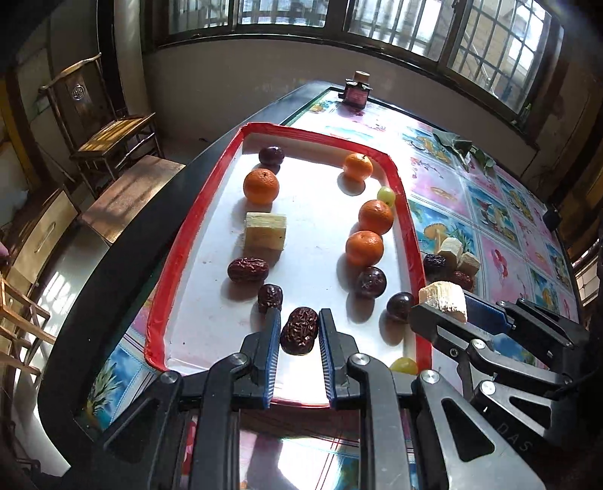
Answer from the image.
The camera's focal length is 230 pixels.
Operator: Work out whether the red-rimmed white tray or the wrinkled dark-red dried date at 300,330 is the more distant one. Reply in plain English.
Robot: Comparing the red-rimmed white tray with the wrinkled dark-red dried date at 300,330, the object at greater depth is the red-rimmed white tray.
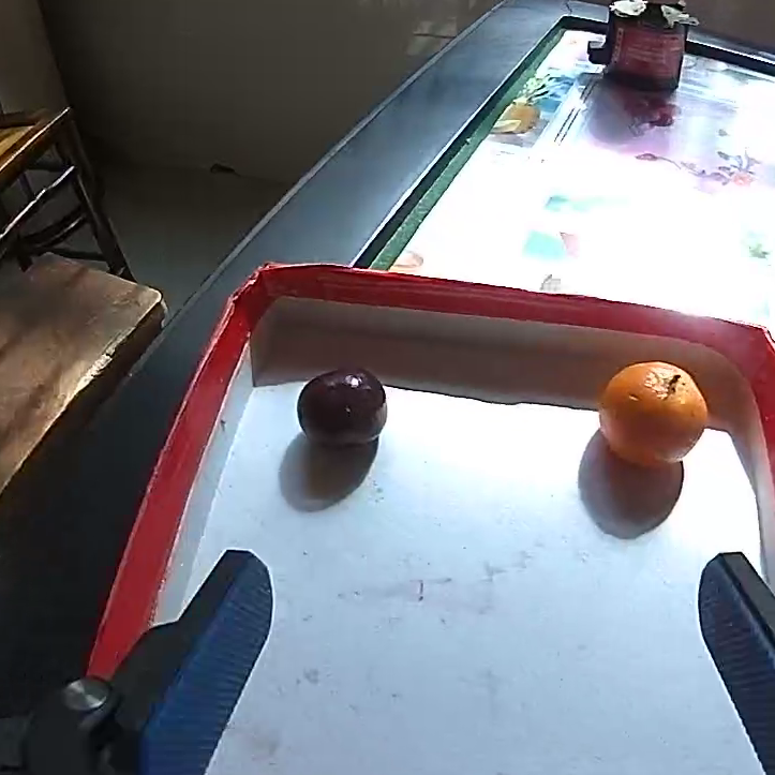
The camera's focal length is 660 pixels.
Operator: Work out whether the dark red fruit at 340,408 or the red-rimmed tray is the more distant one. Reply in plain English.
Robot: Comparing the dark red fruit at 340,408 with the red-rimmed tray, the object at greater depth is the dark red fruit.
